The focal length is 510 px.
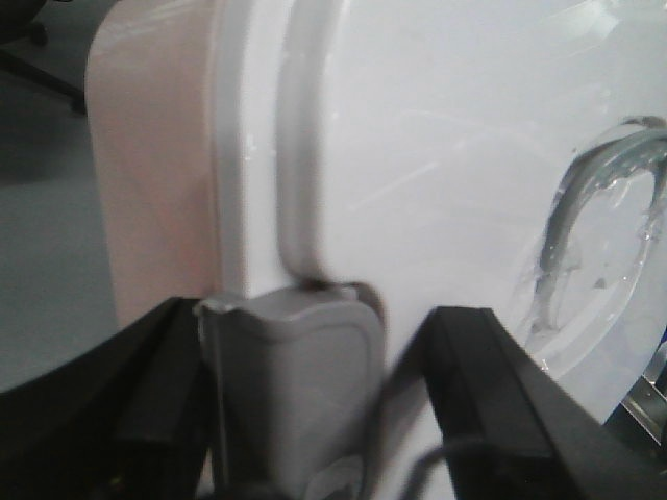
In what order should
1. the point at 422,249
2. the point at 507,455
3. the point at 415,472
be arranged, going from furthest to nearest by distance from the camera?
the point at 415,472 > the point at 422,249 > the point at 507,455

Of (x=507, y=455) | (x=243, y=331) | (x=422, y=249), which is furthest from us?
(x=422, y=249)

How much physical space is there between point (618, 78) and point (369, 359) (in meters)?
0.12

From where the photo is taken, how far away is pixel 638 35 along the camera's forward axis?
0.15 m

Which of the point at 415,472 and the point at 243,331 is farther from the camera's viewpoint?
the point at 415,472

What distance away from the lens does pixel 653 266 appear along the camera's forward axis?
272mm

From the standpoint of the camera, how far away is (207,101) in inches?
3.44

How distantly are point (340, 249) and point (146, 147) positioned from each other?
46mm

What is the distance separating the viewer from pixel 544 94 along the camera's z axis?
0.13 meters

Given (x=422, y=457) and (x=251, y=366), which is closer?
(x=251, y=366)

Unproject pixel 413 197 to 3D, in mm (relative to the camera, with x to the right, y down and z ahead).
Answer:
(19, -6, 108)

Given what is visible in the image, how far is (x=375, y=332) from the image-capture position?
10.1cm

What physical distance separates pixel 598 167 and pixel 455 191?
72mm

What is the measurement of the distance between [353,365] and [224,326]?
0.03 metres

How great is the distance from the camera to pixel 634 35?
5.90 inches

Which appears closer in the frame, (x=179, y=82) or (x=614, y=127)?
(x=179, y=82)

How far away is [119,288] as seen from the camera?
15.0 centimetres

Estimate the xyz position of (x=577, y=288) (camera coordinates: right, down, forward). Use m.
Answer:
(0.096, 0.023, 0.194)

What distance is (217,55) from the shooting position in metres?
0.09

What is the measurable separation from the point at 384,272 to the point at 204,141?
0.04 metres

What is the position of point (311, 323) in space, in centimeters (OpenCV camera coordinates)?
(-0.2, 1.7, 8.9)

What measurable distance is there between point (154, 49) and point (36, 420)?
0.07 m

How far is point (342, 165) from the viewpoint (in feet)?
0.30
